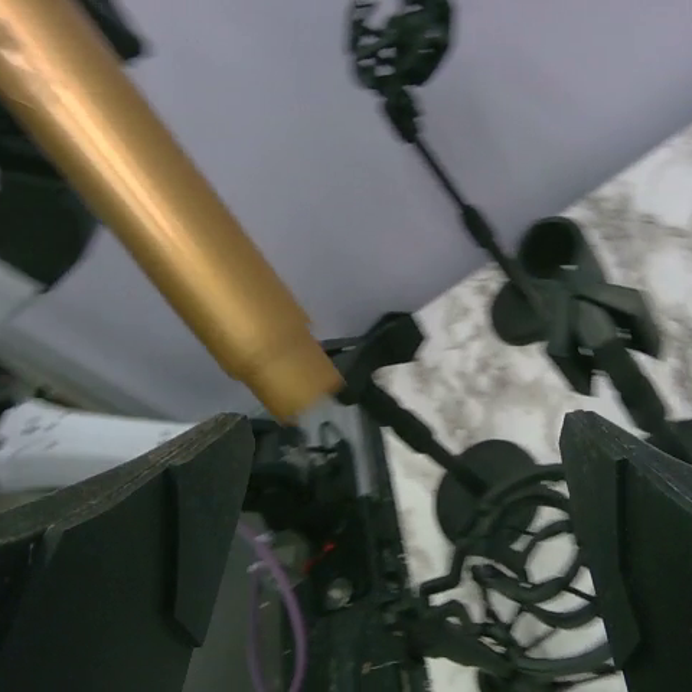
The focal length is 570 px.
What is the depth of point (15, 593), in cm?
6.3
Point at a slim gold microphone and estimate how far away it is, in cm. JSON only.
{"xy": [39, 51], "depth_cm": 15.5}
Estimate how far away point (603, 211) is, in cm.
67.2
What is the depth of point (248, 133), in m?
0.627
